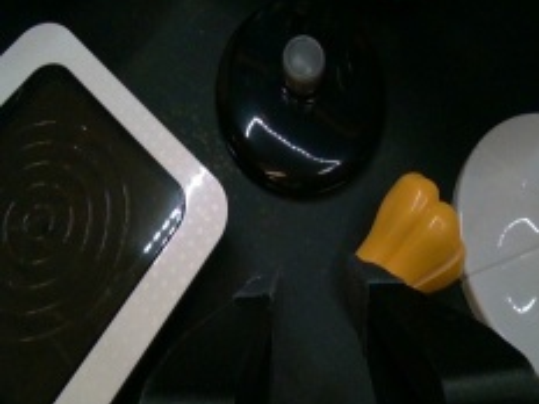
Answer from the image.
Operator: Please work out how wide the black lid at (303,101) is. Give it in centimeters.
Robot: 10.6 cm
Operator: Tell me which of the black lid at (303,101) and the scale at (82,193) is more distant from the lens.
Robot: the black lid
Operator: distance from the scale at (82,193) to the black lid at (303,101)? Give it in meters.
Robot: 0.129 m
